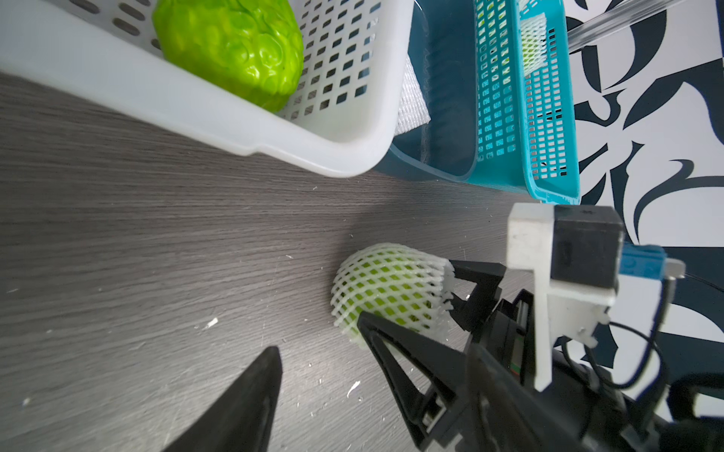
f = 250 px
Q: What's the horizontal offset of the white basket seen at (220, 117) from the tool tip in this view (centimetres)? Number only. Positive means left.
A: 4.5
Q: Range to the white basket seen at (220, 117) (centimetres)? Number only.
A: 7.6
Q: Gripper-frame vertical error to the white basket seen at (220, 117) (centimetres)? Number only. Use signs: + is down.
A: -7.9
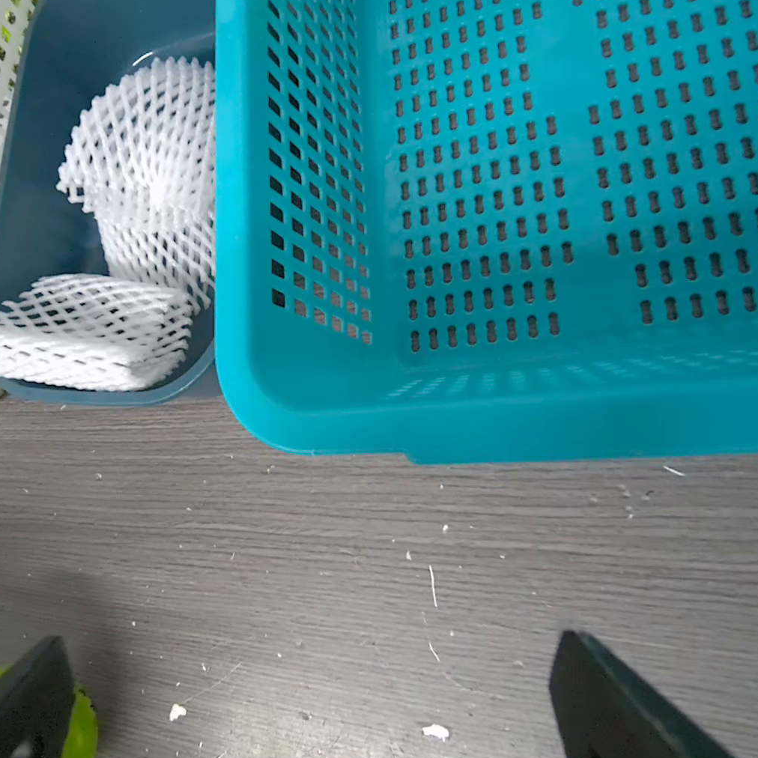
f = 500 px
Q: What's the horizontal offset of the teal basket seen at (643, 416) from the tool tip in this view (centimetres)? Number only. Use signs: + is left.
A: -7.5
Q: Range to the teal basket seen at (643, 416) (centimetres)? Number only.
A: 12.0
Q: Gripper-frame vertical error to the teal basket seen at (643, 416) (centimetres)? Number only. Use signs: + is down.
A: -2.5
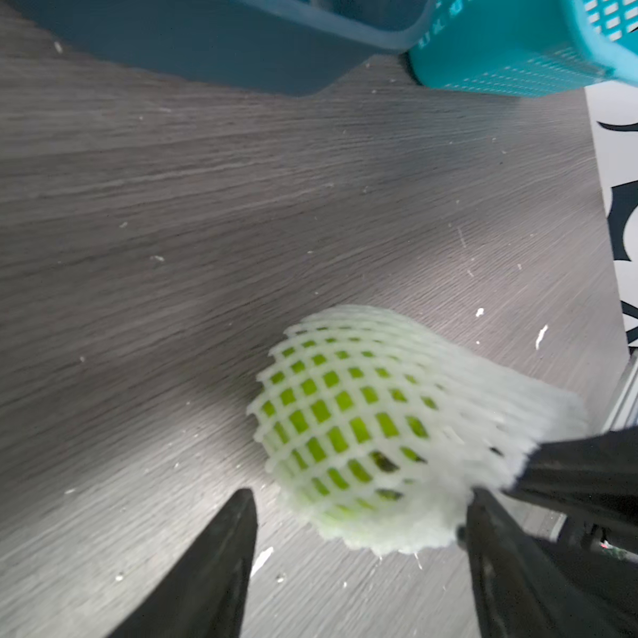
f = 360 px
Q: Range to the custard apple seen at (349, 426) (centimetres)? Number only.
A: 11.4
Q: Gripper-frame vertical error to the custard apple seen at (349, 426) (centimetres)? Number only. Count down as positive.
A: -0.5
